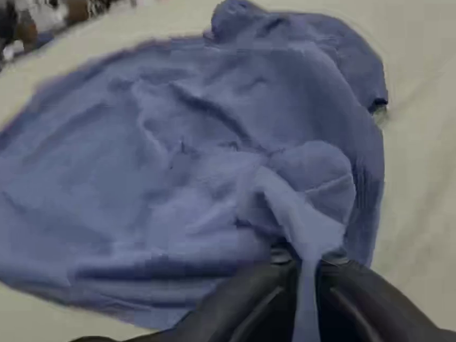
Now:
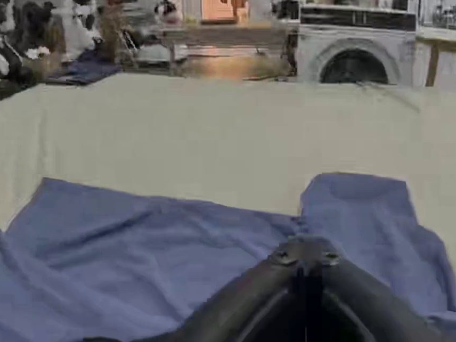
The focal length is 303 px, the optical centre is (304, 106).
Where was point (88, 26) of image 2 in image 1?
[54, 7]
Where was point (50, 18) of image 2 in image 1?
[17, 16]
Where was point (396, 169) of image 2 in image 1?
[320, 9]
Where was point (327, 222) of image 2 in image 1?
[211, 65]
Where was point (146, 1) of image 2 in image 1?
out of view
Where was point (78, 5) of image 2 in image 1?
out of view
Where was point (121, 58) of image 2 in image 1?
hidden
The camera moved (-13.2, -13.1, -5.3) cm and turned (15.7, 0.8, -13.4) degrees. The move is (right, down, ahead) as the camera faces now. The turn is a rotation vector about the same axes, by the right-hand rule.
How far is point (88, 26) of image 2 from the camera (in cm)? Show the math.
Match in image 1: (54, 7)
Lens distortion: too large to triangulate
Depth ≈ 312.2 cm
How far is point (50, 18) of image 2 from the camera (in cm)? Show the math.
Match in image 1: (17, 16)
Lens distortion: too large to triangulate
Depth ≈ 325.3 cm
